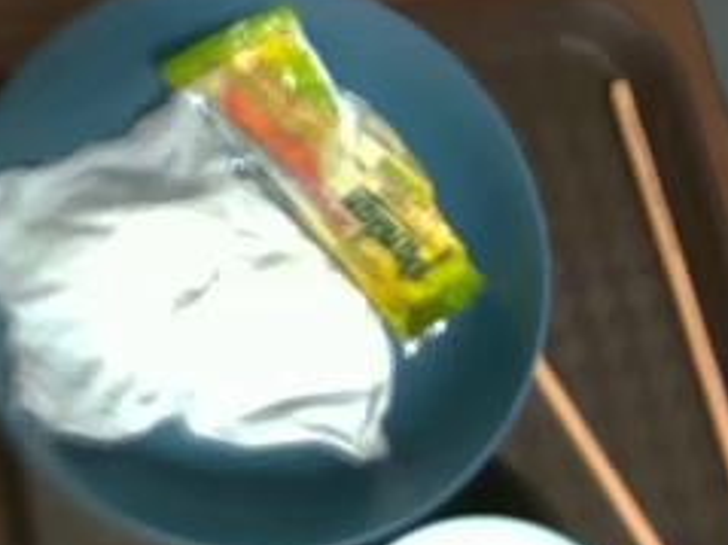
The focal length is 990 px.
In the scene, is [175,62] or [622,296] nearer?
[175,62]

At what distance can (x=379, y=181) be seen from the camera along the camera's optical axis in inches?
14.78

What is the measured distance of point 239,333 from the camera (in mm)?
350

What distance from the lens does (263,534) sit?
12.48 inches

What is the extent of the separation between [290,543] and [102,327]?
0.097m

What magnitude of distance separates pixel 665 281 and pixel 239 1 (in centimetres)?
20.3

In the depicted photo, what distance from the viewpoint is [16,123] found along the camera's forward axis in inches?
12.77

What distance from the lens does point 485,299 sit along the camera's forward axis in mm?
370

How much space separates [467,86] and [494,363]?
97mm

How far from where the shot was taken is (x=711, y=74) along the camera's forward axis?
0.464 meters

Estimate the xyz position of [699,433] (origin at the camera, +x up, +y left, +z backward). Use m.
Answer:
(-0.064, -0.126, -0.420)

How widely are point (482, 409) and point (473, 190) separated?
0.259ft

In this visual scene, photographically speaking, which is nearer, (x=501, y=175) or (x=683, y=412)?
(x=501, y=175)

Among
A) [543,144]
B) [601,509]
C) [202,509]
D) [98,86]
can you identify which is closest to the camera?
[202,509]

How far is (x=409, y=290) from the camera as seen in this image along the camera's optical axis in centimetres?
36.7

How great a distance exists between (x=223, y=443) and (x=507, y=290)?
112 mm

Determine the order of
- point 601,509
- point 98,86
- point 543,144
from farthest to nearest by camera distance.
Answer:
point 543,144 → point 601,509 → point 98,86

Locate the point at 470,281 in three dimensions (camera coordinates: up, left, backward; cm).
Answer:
(-0.4, -3.6, -37.2)

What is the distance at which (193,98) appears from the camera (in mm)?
353

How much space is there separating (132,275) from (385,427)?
0.348 feet

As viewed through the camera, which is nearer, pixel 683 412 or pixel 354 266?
pixel 354 266

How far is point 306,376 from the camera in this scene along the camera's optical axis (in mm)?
356

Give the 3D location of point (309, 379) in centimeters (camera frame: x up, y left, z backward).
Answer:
(-3.8, 2.0, -35.7)
